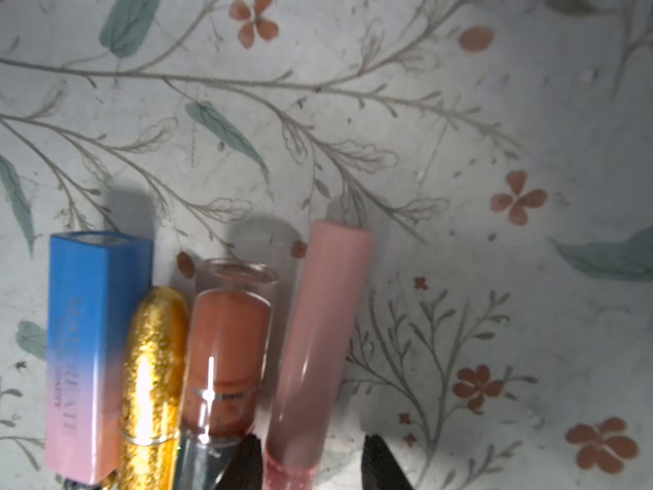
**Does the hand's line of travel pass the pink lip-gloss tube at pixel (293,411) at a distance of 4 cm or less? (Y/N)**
Y

